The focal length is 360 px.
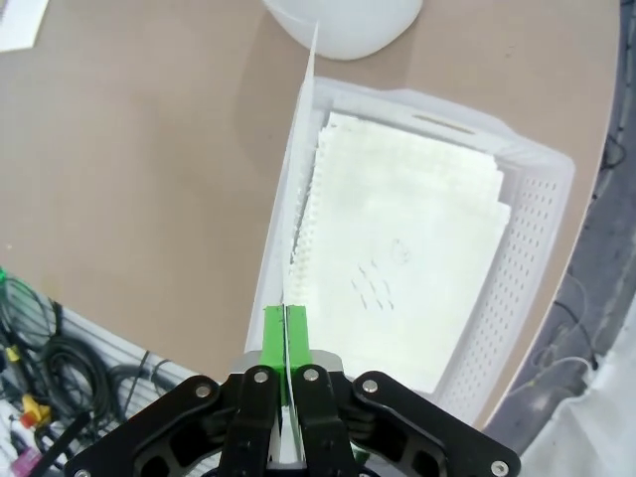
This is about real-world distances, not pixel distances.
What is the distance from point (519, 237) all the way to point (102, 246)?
43.7 cm

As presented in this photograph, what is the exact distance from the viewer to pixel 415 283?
12.96 inches

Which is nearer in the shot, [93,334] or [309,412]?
[309,412]

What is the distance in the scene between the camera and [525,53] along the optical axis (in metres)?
0.269

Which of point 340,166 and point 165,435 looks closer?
point 165,435

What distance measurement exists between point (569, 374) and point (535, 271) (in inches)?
55.29

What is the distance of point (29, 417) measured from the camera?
60.8cm

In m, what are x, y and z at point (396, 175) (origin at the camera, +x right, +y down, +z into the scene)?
(0.068, -0.063, 0.309)

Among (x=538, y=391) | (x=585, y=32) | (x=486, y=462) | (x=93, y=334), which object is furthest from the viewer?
(x=538, y=391)

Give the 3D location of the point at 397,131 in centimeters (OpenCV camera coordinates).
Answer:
(6.8, -10.0, 29.9)

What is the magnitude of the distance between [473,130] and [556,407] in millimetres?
1564

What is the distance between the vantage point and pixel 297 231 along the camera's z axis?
329 mm

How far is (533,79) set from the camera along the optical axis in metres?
0.274

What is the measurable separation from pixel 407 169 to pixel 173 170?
0.228m

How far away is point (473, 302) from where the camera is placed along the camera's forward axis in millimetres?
324

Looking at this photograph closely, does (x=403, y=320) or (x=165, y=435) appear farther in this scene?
(x=403, y=320)

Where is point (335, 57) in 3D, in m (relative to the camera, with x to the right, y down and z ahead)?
(0.014, -0.166, 0.286)

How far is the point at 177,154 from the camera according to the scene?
33.7 centimetres

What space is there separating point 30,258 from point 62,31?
31.8 centimetres

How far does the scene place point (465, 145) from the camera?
292 millimetres

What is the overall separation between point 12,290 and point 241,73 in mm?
738

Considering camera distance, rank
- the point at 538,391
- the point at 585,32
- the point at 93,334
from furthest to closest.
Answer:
the point at 538,391
the point at 93,334
the point at 585,32

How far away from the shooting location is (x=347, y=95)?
0.250m
